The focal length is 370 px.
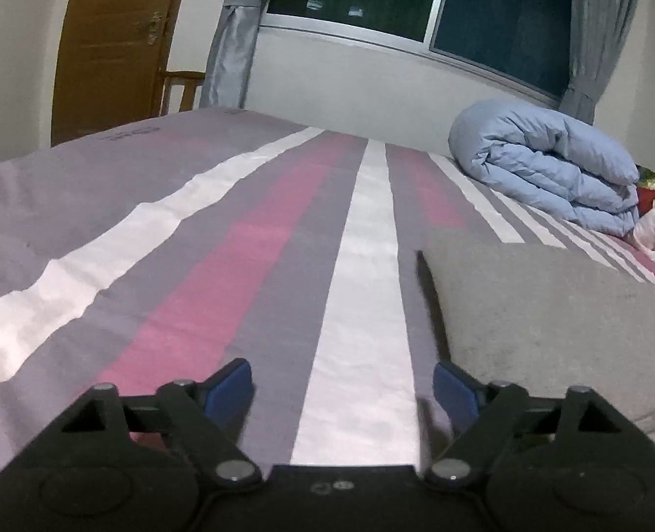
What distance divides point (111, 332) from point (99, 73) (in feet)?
6.820

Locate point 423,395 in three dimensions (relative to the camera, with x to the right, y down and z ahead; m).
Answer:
(0.050, 0.068, 0.179)

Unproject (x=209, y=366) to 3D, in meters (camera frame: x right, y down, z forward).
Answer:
(-0.060, 0.050, 0.172)

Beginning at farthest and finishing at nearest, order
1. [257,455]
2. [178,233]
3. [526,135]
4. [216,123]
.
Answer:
[216,123] → [526,135] → [178,233] → [257,455]

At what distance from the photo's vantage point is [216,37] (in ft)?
4.597

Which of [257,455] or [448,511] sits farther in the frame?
[257,455]

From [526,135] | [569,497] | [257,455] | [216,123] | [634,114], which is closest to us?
[569,497]

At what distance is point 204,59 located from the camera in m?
1.511

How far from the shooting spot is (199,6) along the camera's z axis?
4.571 feet

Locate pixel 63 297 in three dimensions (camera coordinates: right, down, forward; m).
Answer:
(-0.171, 0.018, 0.191)

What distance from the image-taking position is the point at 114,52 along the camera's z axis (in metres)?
1.471

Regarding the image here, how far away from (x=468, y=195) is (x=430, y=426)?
1.935 feet

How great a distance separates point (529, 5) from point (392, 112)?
3.323 ft

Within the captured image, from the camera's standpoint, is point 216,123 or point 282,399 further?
point 216,123

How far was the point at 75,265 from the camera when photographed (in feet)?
0.733

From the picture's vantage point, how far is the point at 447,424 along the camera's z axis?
16.2 cm

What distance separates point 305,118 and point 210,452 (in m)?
1.745

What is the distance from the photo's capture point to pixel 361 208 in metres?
0.445

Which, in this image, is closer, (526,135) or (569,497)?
(569,497)

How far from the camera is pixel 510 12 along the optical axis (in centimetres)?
136.2

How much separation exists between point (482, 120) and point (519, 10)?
1.234 m

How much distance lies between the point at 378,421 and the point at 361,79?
1.696 meters

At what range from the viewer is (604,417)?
6.8 centimetres
